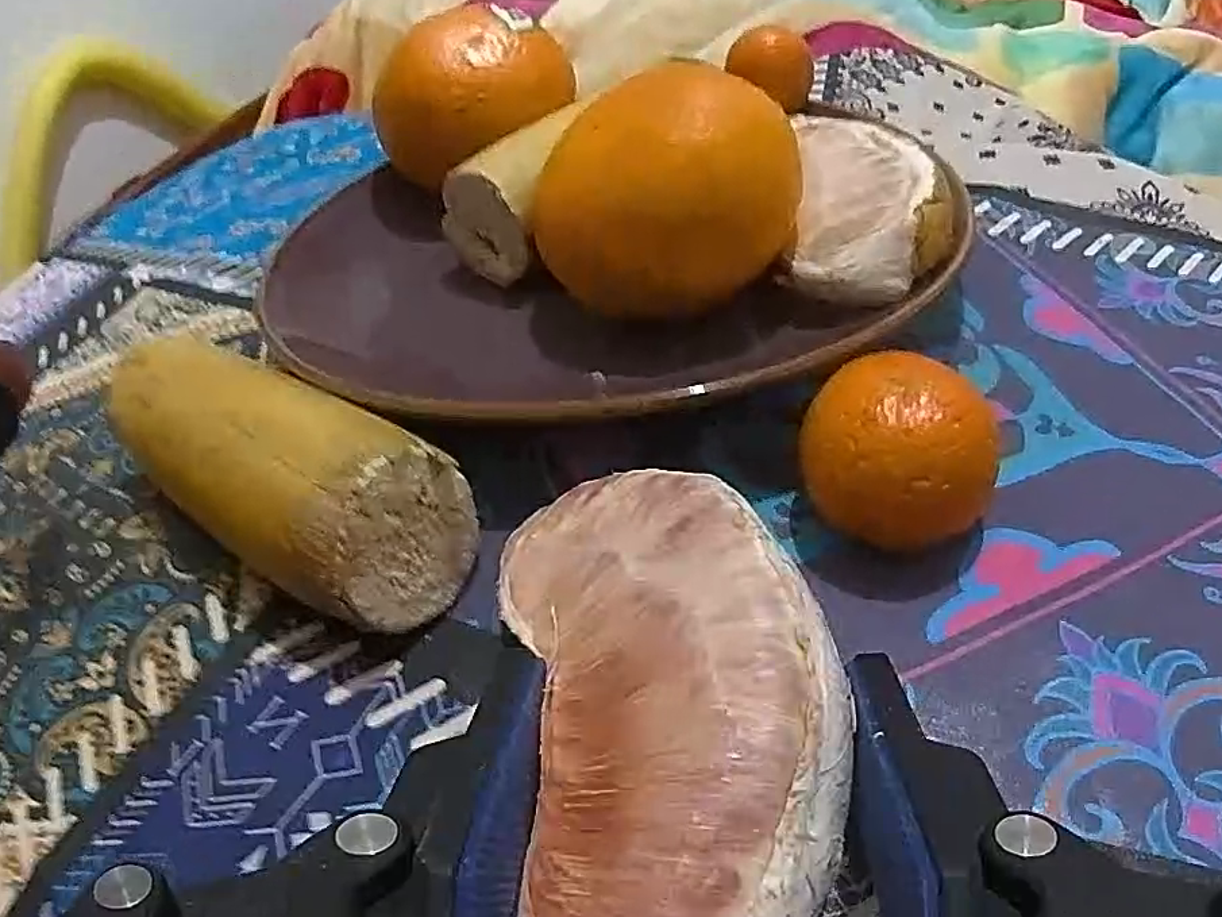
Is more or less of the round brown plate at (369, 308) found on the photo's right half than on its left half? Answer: less
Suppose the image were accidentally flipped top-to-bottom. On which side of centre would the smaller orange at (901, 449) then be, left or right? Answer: right
